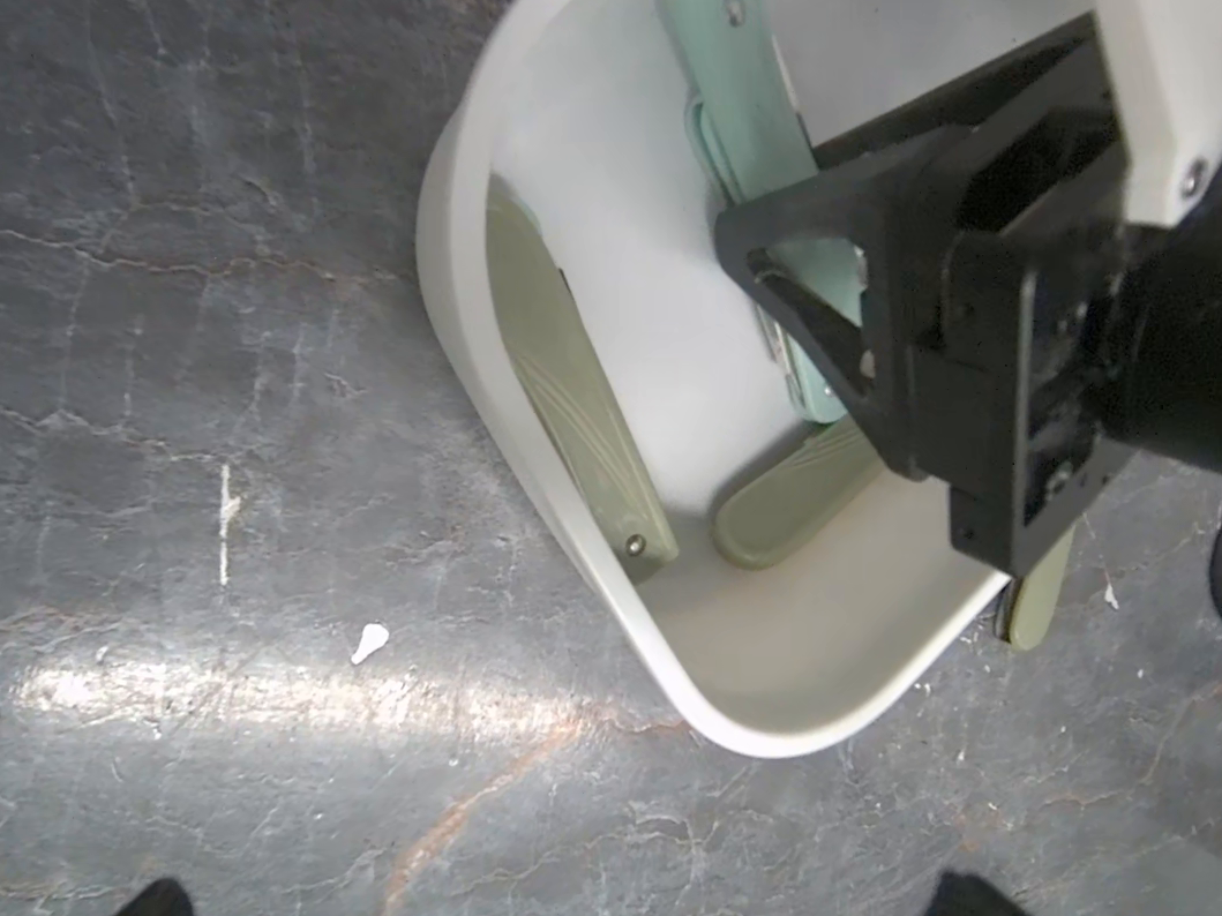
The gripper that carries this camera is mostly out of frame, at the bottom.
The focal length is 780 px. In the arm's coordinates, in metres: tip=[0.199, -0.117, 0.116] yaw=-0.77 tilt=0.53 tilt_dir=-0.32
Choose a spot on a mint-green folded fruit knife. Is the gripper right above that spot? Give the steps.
Mint-green folded fruit knife: at (736, 85)
Where the gripper would land: (349, 592)
Offset right in the image ≈ 0.107 m
Offset up in the image ≈ 0.114 m
Image right, in the arm's axes = (cos(yaw), sin(yaw)) = (cos(-0.77), sin(-0.77)) = (0.718, -0.696)
Image up, in the arm's axes = (-sin(yaw), cos(yaw)) = (0.696, 0.718)
Move = offset right * image right + offset up * image up = 0.107 * (0.718, -0.696) + 0.114 * (0.696, 0.718) = (0.156, 0.007) m
Goal = tip + move = (0.199, -0.117) + (0.156, 0.007) = (0.355, -0.110) m
Length of the move = sqrt(0.156^2 + 0.007^2) = 0.156 m
Lined up (within 0.02 m)? 0.156 >= 0.02, so no
